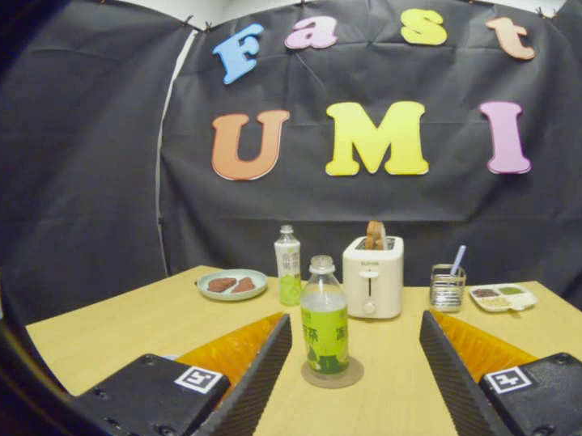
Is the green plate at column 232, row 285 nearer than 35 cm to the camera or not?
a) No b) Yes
a) No

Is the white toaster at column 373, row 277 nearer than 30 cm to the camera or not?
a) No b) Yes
a) No

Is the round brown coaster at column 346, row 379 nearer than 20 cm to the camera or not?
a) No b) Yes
a) No

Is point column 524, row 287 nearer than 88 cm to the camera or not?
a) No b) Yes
b) Yes

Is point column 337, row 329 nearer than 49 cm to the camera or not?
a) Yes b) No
a) Yes

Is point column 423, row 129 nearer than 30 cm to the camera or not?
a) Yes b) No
b) No

